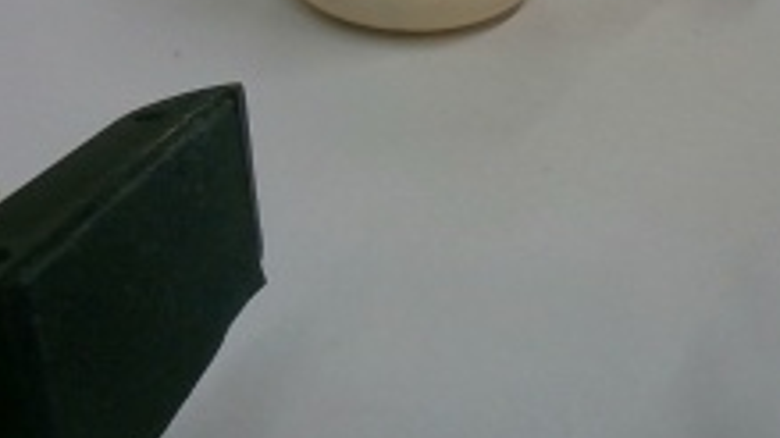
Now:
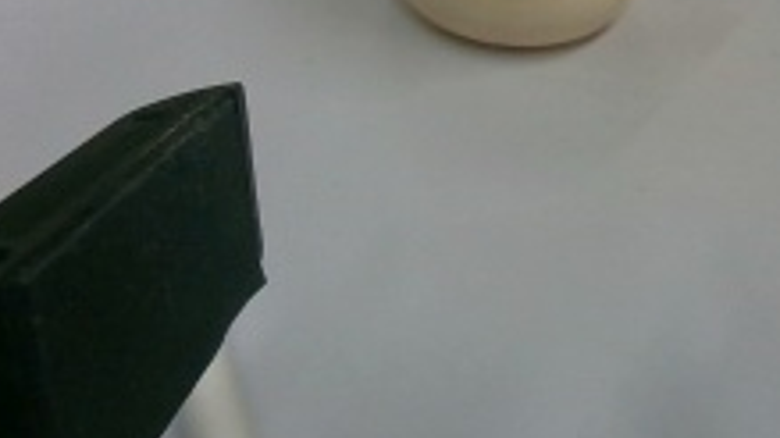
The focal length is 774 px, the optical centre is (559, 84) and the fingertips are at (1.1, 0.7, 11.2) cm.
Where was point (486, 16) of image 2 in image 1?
out of view
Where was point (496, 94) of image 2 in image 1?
[391, 81]
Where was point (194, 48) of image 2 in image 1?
[50, 46]
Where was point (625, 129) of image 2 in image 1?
[529, 112]
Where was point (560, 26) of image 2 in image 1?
[460, 7]
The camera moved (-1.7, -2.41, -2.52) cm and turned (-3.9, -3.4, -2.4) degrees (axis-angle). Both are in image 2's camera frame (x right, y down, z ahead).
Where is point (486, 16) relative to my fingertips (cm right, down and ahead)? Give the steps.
Match in image 1: out of view, so can't triangulate
Depth by eye ≈ 28.9 cm
Right of the camera = (x - centre x) × depth / focal length = (486 - 559) × 28.9 / 774 = -2.7 cm
Down from the camera = (y - centre y) × depth / focal length = (16 - 84) × 28.9 / 774 = -2.5 cm
From the fingertips = (right, down, depth) - fingertips = (-2.7, -2.5, 28.9) - (1.1, 0.7, 11.2) = (-3.8, -3.2, 17.7) cm
If I closed now, would that point be between the fingertips? no
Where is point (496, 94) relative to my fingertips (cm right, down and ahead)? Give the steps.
Match in image 1: (391, 81)
Lens distortion: small
With the camera's turn undone = (391, 81) rotated by (3.9, 3.4, 2.4) degrees = (439, 23)
Disparity in y = 23 - 94 = -71 px
Pixels from centre = 23 - 84 = -61 px
Depth = (focal length × move down - pixels from centre × move ahead) / disparity = (774 × (-2.41) - (-61) × (-2.52)) / (-71) = (-1865.34 - 153.72) / (-71) = -2019.06 / (-71) = 28.4 cm
Right of the camera = (x - centre x) × depth / focal length = (496 - 559) × 28.4 / 774 = -2.3 cm
Down from the camera = (y - centre y) × depth / focal length = (94 - 84) × 28.4 / 774 = 0.4 cm
From the fingertips = (right, down, depth) - fingertips = (-2.3, 0.4, 28.4) - (1.1, 0.7, 11.2) = (-3.4, -0.3, 17.2) cm
If I closed now, would that point be between the fingertips? no
